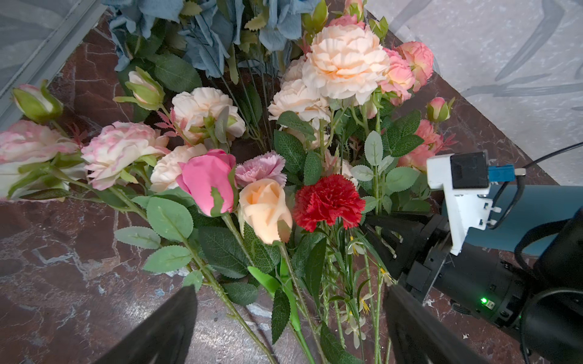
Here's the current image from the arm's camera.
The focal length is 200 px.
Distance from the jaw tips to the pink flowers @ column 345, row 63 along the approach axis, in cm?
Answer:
13.0 centimeters
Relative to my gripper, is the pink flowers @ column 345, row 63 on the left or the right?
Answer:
right
